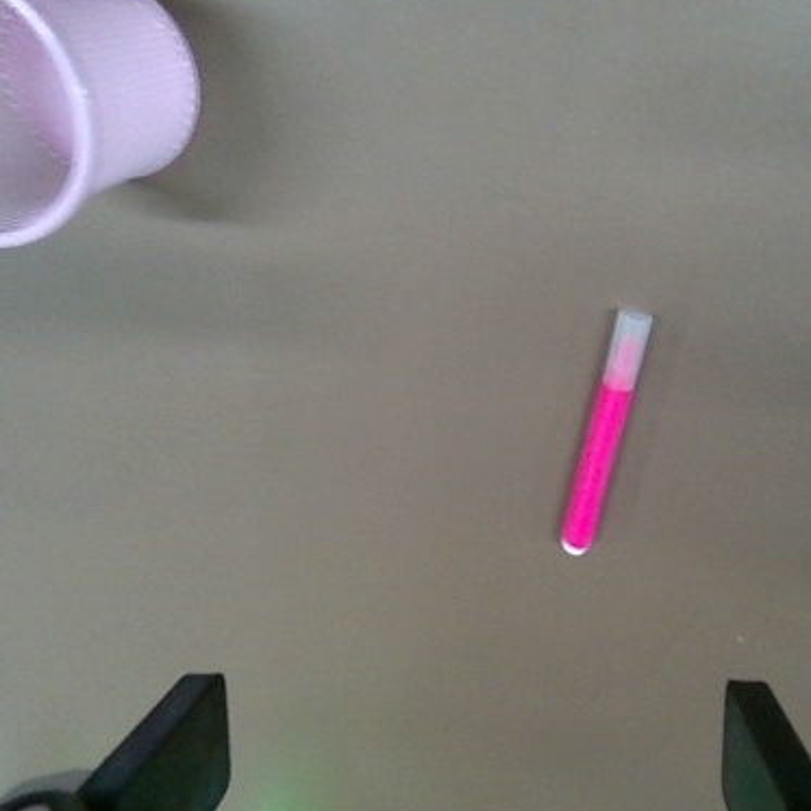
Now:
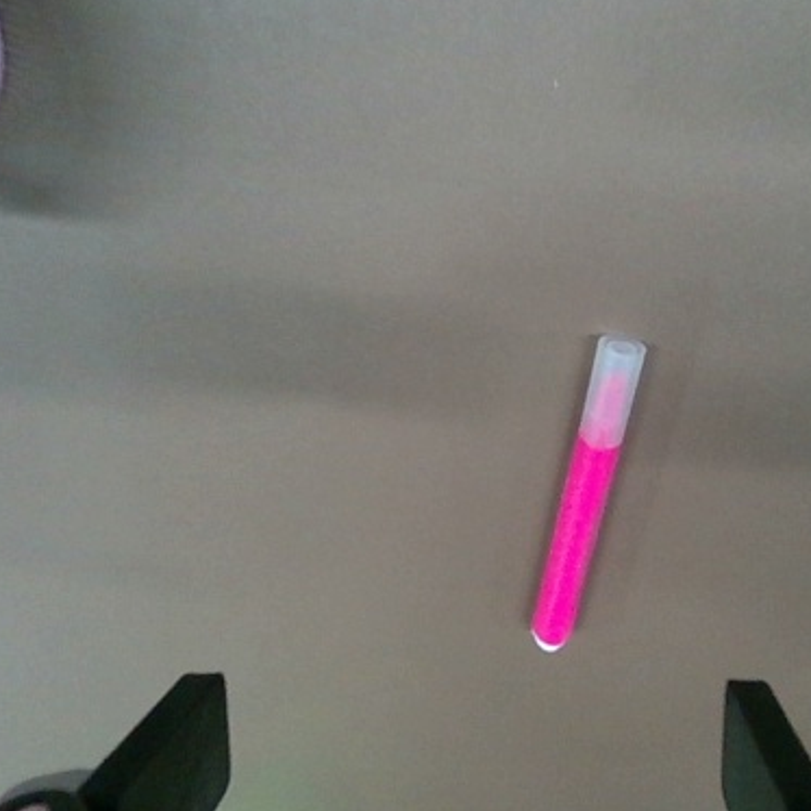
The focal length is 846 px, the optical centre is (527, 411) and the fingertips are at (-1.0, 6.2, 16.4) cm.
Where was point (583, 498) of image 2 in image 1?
[605, 430]
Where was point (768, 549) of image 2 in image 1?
[739, 470]
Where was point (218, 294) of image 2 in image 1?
[339, 280]
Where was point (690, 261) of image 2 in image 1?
[683, 255]
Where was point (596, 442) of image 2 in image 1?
[617, 386]
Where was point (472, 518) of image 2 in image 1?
[519, 450]
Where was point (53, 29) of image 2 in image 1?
[236, 90]
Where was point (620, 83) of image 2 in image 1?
[636, 132]
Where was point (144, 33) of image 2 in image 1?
[302, 93]
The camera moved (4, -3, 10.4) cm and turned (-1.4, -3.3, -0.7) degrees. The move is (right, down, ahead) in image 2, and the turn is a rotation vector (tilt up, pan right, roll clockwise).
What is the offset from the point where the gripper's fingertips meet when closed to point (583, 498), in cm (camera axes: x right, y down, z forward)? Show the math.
In image 1: (605, 430)
Lens distortion: small
Corrected for the turn = (605, 430) rotated by (1.4, 3.3, 0.7) degrees = (654, 411)
Shift in y = 411 - 498 = -87 px
Pixels from centre = 411 - 411 = 0 px
Depth = (focal length × move down - pixels from centre × move ahead) / shift = (846 × (-3) - 0 × 10.4) / (-87) = (-2538 - 0) / (-87) = -2538 / (-87) = 29.2 cm
Right of the camera = (x - centre x) × depth / focal length = (583 - 527) × 29.2 / 846 = 1.9 cm
Down from the camera = (y - centre y) × depth / focal length = (498 - 411) × 29.2 / 846 = 3.0 cm
Offset = (right, down, depth) - fingertips = (1.9, 3.0, 29.2) - (-1.0, 6.2, 16.4) = (2.9, -3.2, 12.8) cm
Is that point where the fingertips would close? no
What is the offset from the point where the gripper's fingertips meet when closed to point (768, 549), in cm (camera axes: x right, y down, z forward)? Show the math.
In image 1: (739, 470)
Lens distortion: small
Corrected for the turn = (739, 470) rotated by (1.4, 3.3, 0.7) degrees = (791, 453)
Shift in y = 453 - 549 = -96 px
Pixels from centre = 453 - 411 = 42 px
Depth = (focal length × move down - pixels from centre × move ahead) / shift = (846 × (-3) - 42 × 10.4) / (-96) = (-2538 - 436.8) / (-96) = -2974.8 / (-96) = 31.0 cm
Right of the camera = (x - centre x) × depth / focal length = (768 - 527) × 31.0 / 846 = 8.8 cm
Down from the camera = (y - centre y) × depth / focal length = (549 - 411) × 31.0 / 846 = 5.1 cm
Offset = (right, down, depth) - fingertips = (8.8, 5.1, 31.0) - (-1.0, 6.2, 16.4) = (9.8, -1.1, 14.6) cm
Is that point where the fingertips would close? no
